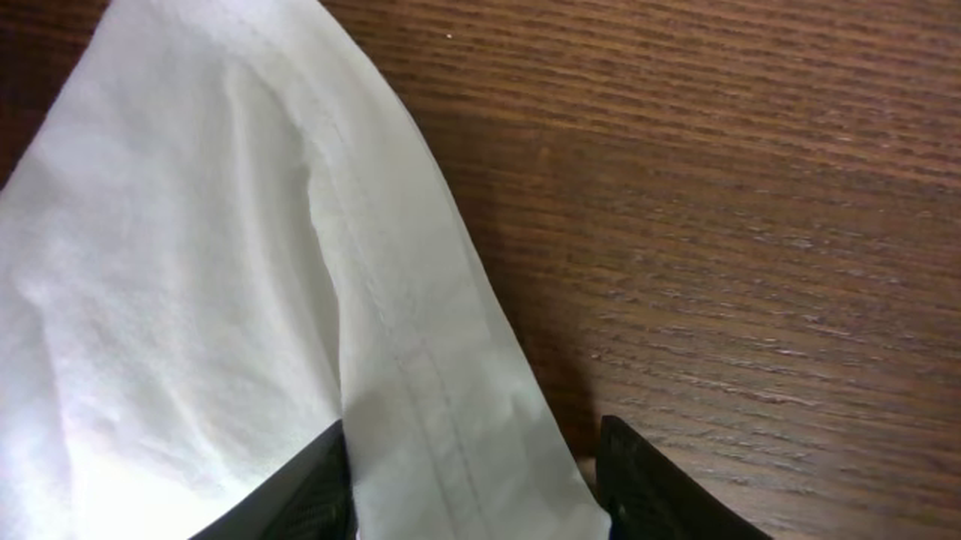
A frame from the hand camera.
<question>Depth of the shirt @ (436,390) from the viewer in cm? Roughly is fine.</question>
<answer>The camera is 10 centimeters from the shirt @ (436,390).</answer>
